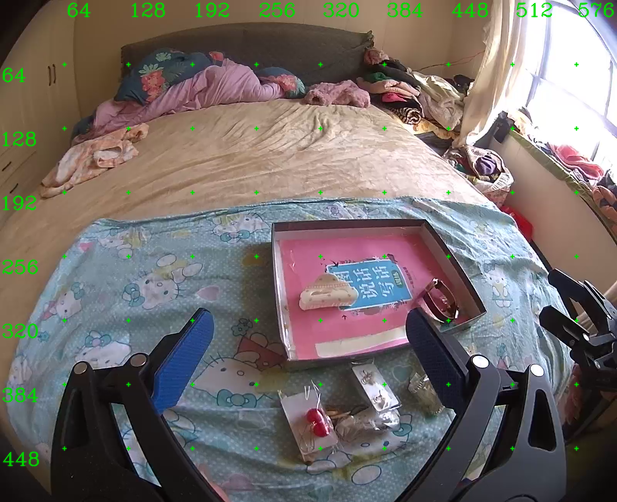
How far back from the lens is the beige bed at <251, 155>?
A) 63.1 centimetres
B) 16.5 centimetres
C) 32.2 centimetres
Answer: A) 63.1 centimetres
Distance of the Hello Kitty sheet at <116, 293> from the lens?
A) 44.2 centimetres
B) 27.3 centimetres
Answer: B) 27.3 centimetres
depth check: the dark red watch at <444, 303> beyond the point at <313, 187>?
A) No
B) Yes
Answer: A) No
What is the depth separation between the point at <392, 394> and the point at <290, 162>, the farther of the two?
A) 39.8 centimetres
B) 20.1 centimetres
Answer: A) 39.8 centimetres
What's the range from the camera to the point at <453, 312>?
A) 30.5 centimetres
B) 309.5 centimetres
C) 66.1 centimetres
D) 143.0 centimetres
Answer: A) 30.5 centimetres
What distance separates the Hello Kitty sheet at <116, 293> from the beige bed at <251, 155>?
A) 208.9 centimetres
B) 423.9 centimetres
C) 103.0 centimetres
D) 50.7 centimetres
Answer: D) 50.7 centimetres
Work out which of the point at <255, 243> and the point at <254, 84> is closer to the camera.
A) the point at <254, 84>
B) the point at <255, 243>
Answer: B) the point at <255, 243>
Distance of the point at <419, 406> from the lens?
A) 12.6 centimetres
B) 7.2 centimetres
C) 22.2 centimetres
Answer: C) 22.2 centimetres
